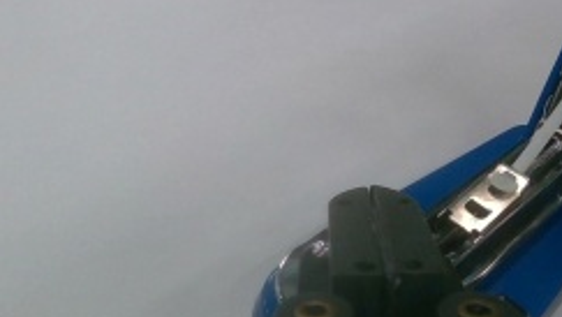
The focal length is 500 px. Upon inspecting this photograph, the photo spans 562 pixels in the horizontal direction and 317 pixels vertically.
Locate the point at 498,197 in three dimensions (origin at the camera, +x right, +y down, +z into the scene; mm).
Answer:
(55, 10, 122)

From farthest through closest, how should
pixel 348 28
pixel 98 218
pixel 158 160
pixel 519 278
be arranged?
pixel 348 28 > pixel 158 160 > pixel 98 218 > pixel 519 278

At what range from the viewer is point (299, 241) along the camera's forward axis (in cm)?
15.4

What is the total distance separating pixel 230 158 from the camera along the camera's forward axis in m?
0.182

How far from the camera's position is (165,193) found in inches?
6.59

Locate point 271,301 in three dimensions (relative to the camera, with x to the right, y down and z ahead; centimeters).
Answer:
(-0.2, 3.3, 11.3)

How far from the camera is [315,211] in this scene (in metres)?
0.164

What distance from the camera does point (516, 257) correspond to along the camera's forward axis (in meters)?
0.131

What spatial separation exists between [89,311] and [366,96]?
0.454ft

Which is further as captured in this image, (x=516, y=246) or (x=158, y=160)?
(x=158, y=160)

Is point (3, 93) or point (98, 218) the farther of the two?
point (3, 93)

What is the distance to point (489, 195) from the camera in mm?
122

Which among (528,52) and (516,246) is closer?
(516,246)

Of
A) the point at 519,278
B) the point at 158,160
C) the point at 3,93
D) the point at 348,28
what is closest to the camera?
the point at 519,278

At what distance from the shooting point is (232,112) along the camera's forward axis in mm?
203

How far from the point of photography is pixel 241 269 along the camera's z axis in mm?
145

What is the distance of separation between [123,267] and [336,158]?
0.272 feet

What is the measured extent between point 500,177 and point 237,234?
0.079 meters

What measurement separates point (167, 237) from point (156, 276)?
0.047ft

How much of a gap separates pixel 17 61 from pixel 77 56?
0.92 inches

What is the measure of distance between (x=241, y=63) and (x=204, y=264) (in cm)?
11.2

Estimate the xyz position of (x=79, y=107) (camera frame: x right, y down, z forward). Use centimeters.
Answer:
(-7.6, -1.9, 20.0)

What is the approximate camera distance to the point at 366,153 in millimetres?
188
